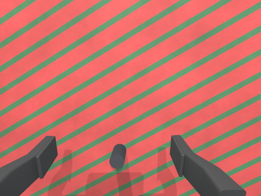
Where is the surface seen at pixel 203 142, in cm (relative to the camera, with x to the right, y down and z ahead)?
(8.5, 5.2, 18.9)

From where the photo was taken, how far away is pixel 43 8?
0.585 feet

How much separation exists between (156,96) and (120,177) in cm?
10.8

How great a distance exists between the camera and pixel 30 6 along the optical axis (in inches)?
7.04

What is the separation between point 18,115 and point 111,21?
156mm

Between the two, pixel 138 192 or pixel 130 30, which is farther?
pixel 138 192

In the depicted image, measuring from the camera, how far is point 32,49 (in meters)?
0.185

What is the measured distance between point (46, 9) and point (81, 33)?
4.7 cm

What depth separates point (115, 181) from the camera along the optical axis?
0.659 feet

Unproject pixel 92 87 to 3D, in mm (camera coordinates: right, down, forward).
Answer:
(-44, -12, 187)

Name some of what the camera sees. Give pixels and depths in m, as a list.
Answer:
- cap (118, 156): 0.167 m

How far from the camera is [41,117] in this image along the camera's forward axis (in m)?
0.195

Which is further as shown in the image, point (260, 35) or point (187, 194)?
point (187, 194)

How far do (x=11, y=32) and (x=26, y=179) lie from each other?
0.163 metres

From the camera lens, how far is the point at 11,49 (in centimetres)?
18.6

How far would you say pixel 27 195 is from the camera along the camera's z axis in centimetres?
20.9

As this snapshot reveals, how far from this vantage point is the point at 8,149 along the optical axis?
0.202 m
